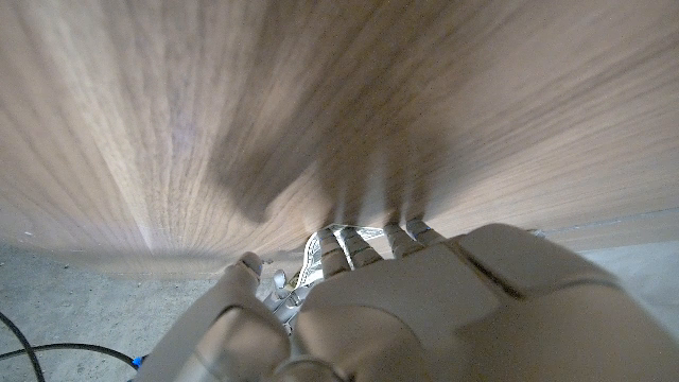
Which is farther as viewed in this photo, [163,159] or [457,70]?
[163,159]

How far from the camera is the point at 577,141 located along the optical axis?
0.100 meters

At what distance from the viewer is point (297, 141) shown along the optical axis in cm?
9.2

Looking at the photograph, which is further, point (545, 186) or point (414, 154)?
point (545, 186)

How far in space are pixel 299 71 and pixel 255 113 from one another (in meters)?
0.022

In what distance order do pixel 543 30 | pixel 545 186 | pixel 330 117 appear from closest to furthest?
pixel 543 30 < pixel 330 117 < pixel 545 186

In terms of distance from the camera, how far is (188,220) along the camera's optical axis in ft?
0.587

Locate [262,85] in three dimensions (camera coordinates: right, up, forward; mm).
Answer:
(-20, 29, 66)

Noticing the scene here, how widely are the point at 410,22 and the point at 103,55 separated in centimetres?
7.2

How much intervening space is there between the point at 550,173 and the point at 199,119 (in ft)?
0.560

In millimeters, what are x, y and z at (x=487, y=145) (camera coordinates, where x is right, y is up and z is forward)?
(65, 20, 100)

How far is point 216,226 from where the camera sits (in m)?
0.199

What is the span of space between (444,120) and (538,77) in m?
0.026

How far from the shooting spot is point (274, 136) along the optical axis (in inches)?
3.46

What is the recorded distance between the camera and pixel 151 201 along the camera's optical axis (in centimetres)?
14.2

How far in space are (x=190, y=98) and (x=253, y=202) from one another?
0.086 metres

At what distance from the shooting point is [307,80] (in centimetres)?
6.5

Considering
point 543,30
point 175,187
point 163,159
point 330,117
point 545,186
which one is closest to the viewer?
point 543,30

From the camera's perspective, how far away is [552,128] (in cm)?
9.1

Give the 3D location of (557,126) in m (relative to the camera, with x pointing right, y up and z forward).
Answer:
(0.085, 0.025, 0.089)

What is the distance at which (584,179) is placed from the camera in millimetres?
141
